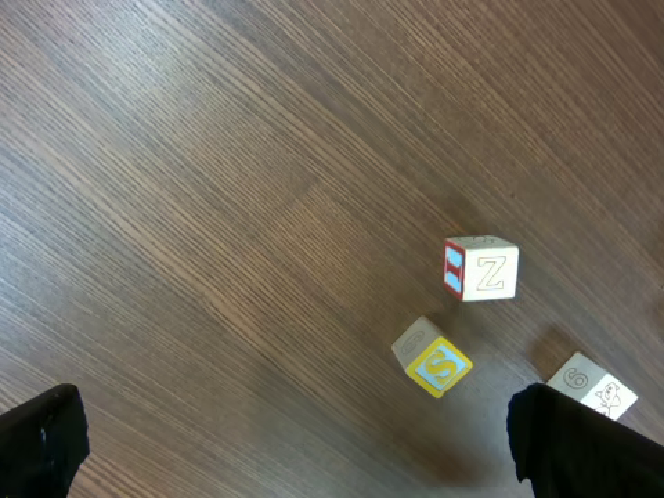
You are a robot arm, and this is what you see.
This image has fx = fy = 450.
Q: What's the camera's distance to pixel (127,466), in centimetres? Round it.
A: 28 cm
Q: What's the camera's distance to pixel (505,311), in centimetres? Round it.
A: 29 cm
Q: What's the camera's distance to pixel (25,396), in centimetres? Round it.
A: 26 cm
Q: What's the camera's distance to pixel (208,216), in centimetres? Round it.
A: 25 cm
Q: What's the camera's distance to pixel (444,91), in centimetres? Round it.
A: 25 cm
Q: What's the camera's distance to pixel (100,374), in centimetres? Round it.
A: 26 cm
